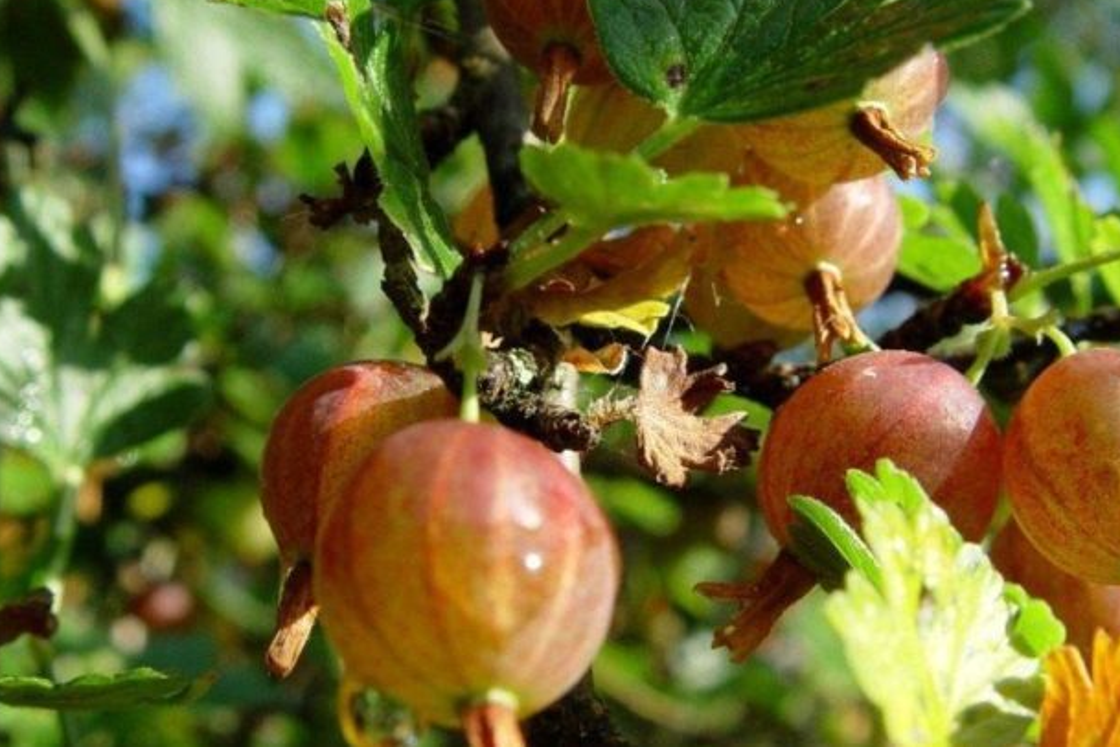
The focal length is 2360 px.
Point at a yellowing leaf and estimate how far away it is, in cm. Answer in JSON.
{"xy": [620, 289], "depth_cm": 16.5}
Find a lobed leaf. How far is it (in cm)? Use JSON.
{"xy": [618, 203], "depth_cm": 14.9}
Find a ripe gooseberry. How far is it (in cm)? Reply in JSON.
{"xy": [326, 468], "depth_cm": 15.7}
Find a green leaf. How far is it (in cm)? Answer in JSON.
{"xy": [390, 124], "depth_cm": 16.5}
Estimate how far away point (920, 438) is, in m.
0.17
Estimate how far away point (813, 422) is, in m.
0.17
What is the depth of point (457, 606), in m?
0.14
